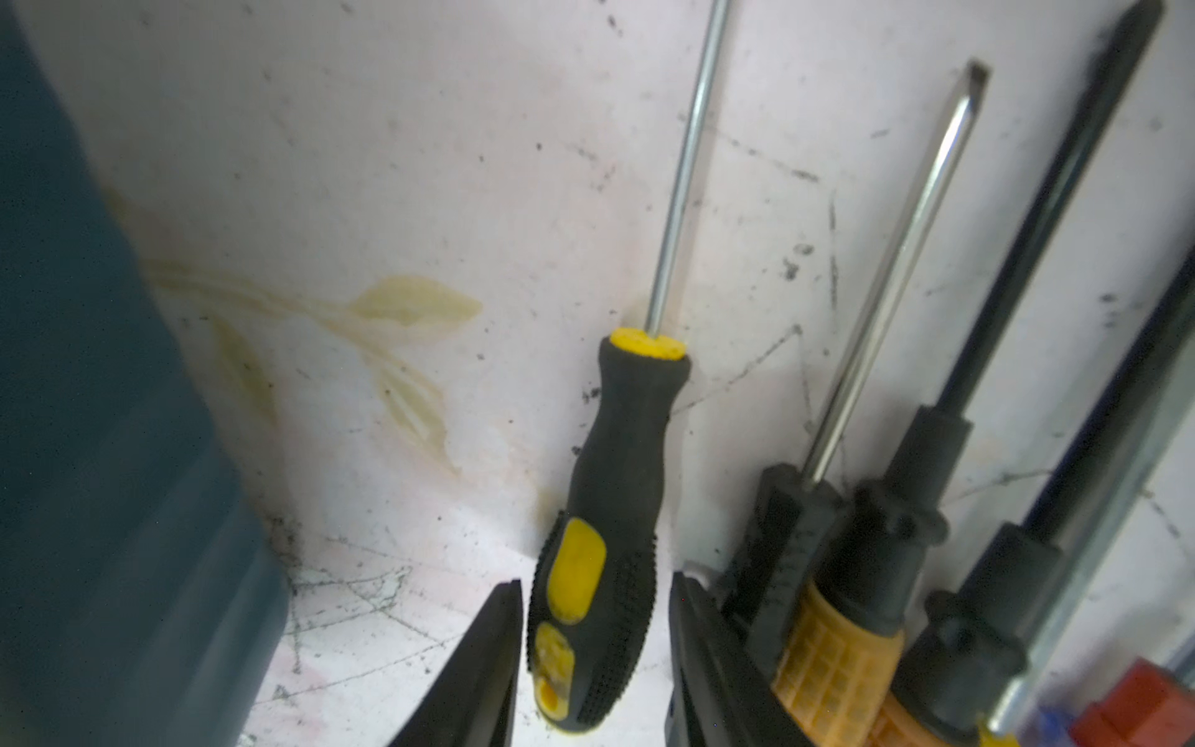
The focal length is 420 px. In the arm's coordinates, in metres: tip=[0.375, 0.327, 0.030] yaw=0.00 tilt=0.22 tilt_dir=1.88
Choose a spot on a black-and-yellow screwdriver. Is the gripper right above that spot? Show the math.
Black-and-yellow screwdriver: pixel (613, 467)
Going straight down, the gripper lands at: (593, 606)
Gap right in the image ≈ 0.004 m
Gap up in the image ≈ 0.036 m
Image right, in the arm's axes = (cos(yaw), sin(yaw)) = (cos(0.00), sin(0.00)) = (1.000, 0.000)
Image up, in the arm's axes = (-sin(yaw), cos(yaw)) = (0.000, 1.000)
Move = gap right * image right + gap up * image up = 0.004 * (1.000, 0.000) + 0.036 * (0.000, 1.000) = (0.004, 0.036) m
Goal = tip + move = (0.375, 0.327) + (0.004, 0.036) = (0.379, 0.363) m
Length of the move = sqrt(0.004^2 + 0.036^2) = 0.036 m
Lined up (within 0.02 m)? 0.036 >= 0.02, so no
